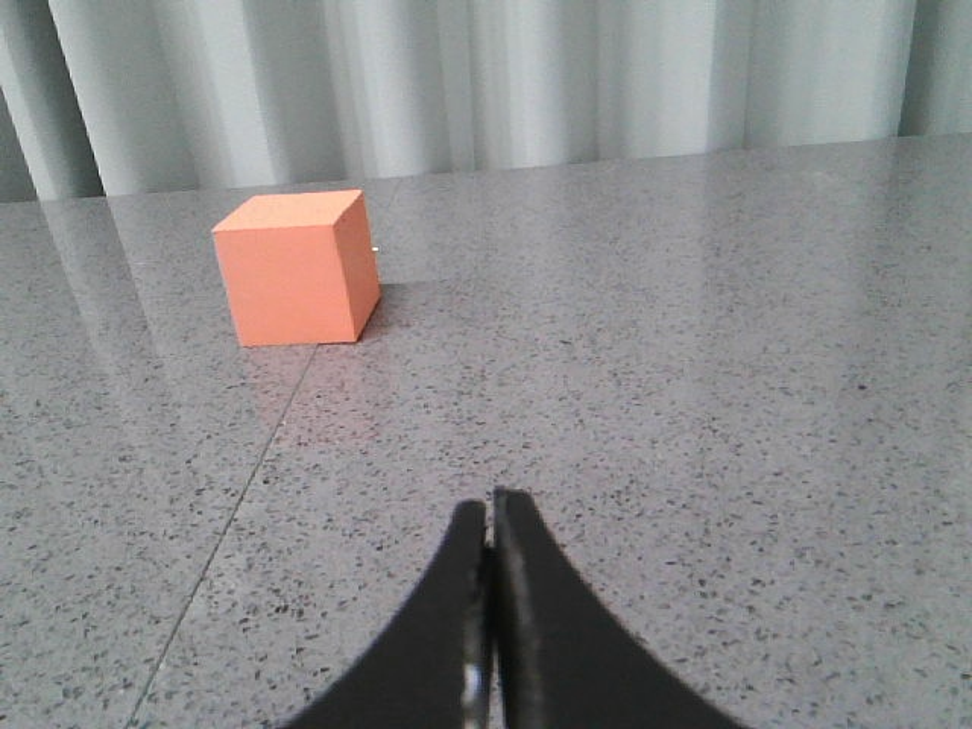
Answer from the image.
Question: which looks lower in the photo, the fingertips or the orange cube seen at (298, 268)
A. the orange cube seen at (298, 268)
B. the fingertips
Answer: B

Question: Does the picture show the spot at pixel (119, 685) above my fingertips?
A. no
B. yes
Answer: A

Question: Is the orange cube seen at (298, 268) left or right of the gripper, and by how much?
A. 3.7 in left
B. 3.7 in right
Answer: A

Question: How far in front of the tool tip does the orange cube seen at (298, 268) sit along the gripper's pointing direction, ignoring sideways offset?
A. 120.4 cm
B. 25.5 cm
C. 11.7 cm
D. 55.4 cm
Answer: B

